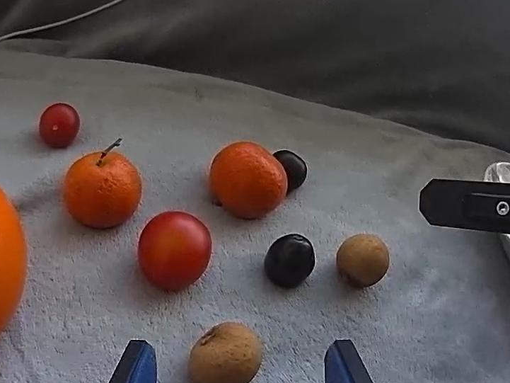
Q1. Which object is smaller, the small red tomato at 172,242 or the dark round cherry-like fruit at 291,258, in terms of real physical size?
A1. The dark round cherry-like fruit

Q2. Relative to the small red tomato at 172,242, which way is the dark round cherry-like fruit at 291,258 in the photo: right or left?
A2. Right

